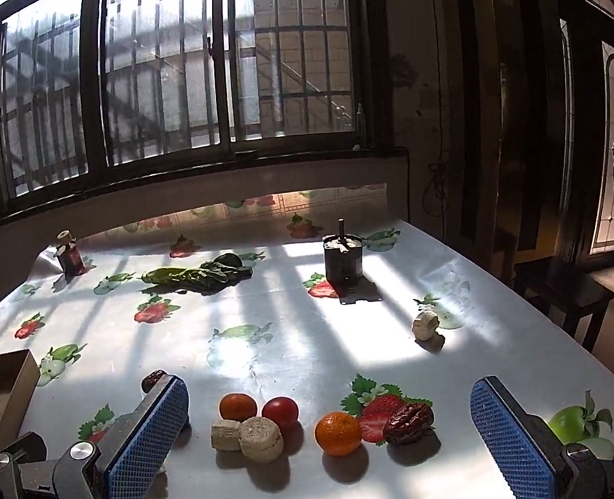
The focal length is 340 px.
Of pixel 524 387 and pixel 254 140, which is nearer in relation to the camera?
pixel 524 387

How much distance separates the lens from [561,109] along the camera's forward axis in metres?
1.072

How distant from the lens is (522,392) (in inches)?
9.72

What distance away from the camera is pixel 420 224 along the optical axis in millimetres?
1530

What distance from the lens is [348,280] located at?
495mm

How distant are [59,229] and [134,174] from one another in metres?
0.433

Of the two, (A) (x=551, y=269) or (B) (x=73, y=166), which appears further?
(B) (x=73, y=166)

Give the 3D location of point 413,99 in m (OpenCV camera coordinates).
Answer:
(0.456, -0.669, 1.356)

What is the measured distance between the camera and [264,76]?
1354 mm

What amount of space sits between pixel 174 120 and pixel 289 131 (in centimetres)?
52.4

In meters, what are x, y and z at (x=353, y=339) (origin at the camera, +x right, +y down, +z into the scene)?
(0.052, 0.100, 0.368)

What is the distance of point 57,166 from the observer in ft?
4.273

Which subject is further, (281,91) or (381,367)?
(281,91)

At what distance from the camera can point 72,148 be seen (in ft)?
4.246

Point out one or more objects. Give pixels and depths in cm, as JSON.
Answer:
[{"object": "black metal can", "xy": [342, 261], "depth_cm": 48.8}, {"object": "small orange mandarin", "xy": [338, 433], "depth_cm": 21.9}, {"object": "red cherry tomato", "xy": [280, 412], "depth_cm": 24.9}]

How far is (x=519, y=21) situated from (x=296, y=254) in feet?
4.219

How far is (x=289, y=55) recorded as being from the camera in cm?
138.8

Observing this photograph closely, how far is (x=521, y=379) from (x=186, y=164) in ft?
4.720
